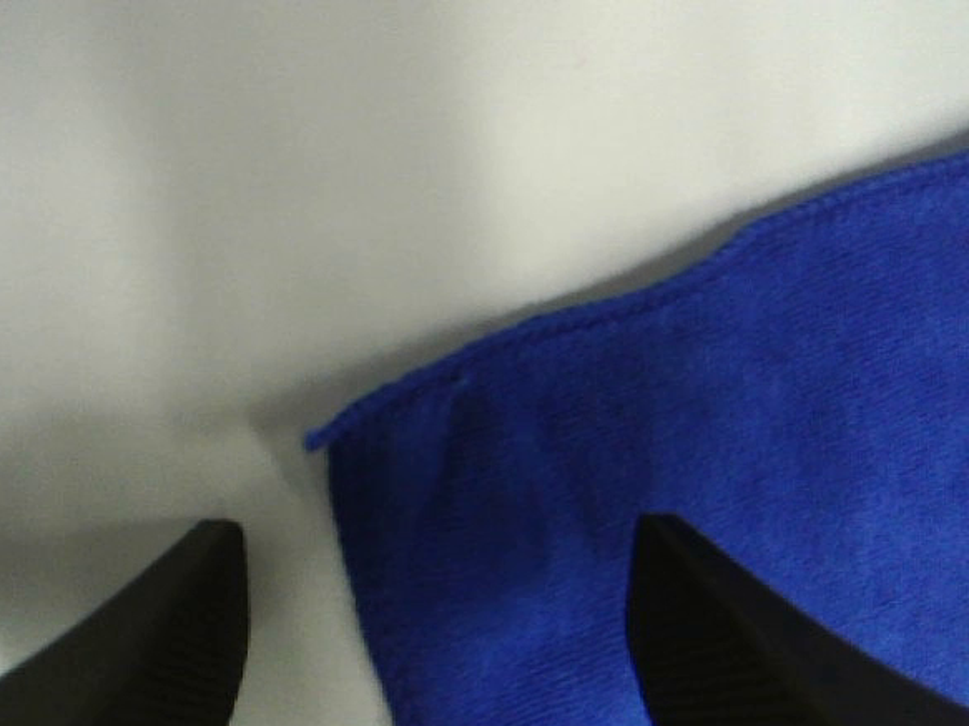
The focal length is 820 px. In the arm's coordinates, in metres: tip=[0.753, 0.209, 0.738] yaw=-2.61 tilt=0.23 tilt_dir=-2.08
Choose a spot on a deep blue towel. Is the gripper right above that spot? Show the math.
Deep blue towel: at (772, 397)
Where the gripper would land: (425, 558)
Error right in the picture ≈ 0.057 m
Error up in the picture ≈ 0.023 m
Picture right, in the arm's axes = (cos(yaw), sin(yaw)) = (cos(-2.61), sin(-2.61)) = (-0.862, -0.507)
Picture up, in the arm's axes = (-sin(yaw), cos(yaw)) = (0.507, -0.862)
Move = error right × picture right + error up × picture up = 0.057 × (-0.862, -0.507) + 0.023 × (0.507, -0.862) = (-0.037, -0.049) m
New position = tip + move = (0.753, 0.209) + (-0.037, -0.049) = (0.716, 0.160) m
Distance to move = √((-0.037)² + (-0.049)²) = 0.061 m
Lined up (within 0.02 m)? 0.061 ≥ 0.02, so no
